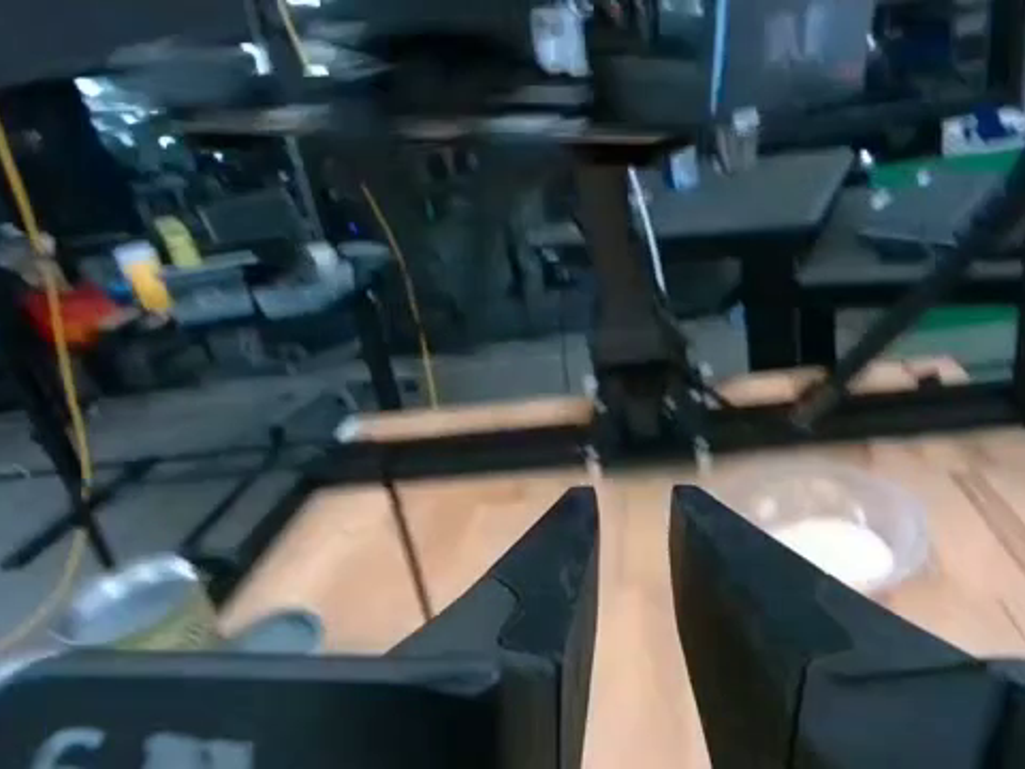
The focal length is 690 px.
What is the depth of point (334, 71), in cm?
21.7
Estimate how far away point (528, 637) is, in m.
0.061
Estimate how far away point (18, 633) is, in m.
2.068
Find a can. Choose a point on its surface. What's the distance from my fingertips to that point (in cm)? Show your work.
Where the fingertips would meet: at (629, 513), depth: about 11.0 cm
Can: at (144, 609), depth: about 35.9 cm
Forward = object depth - fingertip depth = 35.9 - 11.0 = 24.9 cm
Right of the fingertips: about -23.1 cm
Down from the fingertips: about 9.5 cm
Distance = sqrt(forward^2 + right^2 + down^2) = sqrt(24.9^2 + (-23.1)^2 + 9.5^2) = 35.3 cm
